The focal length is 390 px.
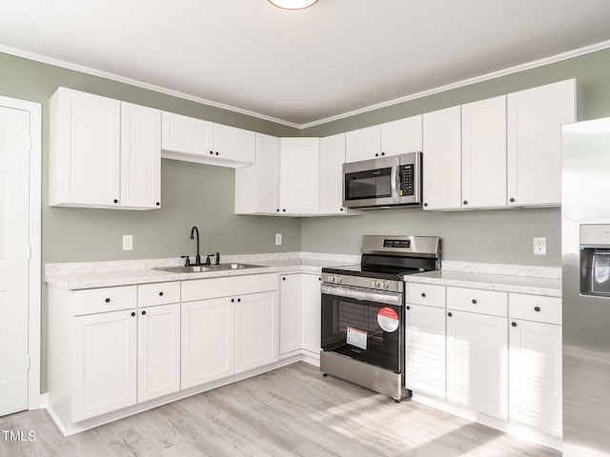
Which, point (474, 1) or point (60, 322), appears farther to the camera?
point (60, 322)

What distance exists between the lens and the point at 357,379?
3.05m

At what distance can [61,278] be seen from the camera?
103 inches

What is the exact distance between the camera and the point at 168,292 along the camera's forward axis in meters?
2.76

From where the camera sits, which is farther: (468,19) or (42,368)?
(42,368)

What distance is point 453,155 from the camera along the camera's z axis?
2920 millimetres

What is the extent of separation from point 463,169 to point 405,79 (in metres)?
0.91

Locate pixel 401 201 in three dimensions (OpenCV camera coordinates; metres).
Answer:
(0.78, -0.22, 3.15)

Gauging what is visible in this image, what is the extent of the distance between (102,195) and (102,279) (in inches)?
24.5

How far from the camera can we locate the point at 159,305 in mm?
2715

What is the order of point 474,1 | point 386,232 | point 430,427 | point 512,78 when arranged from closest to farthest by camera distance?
point 474,1, point 430,427, point 512,78, point 386,232

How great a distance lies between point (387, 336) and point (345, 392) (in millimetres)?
571

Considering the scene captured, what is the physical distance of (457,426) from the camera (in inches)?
99.0

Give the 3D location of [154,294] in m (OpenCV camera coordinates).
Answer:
(-1.03, 0.45, 2.69)

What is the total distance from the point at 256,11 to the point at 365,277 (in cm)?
194

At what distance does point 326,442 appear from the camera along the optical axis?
233cm

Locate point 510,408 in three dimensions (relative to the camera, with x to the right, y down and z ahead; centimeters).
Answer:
(124, 109, 237)

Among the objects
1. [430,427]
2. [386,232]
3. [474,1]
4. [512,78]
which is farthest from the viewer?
[386,232]

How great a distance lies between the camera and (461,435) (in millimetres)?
2398

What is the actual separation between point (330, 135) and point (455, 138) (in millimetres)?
1591

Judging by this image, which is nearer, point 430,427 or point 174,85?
point 430,427

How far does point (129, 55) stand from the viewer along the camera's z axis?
2.76 metres

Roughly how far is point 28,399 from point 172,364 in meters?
1.00
